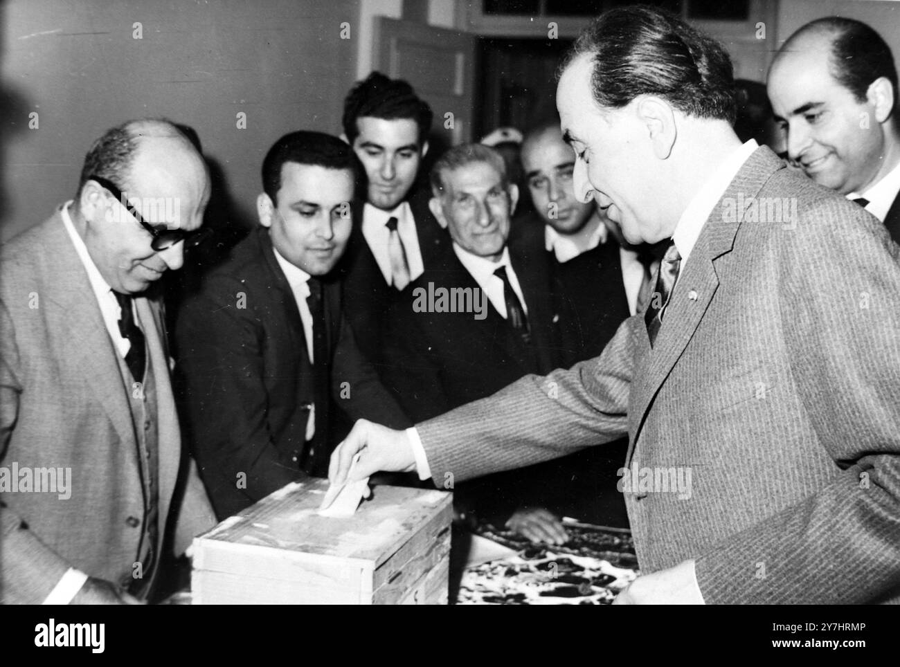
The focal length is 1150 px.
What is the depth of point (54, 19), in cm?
171.8
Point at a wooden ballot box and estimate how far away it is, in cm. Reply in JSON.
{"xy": [327, 551], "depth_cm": 141.7}
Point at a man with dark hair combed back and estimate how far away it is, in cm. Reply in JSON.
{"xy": [278, 333], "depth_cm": 181.0}
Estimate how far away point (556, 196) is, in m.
1.962
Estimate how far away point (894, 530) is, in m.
1.290
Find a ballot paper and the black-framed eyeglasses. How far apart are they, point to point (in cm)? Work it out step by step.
Ballot paper: at (345, 495), depth ≈ 156.0 cm
Black-framed eyeglasses: at (158, 230), depth ≈ 168.4 cm
Offset across the image ≈ 46.6 cm
Depth offset = 168.4 − 156.0 = 12.4 cm
Distance = √(offset across the image² + depth offset²) = √(46.6² + 12.4²) = 48.2 cm
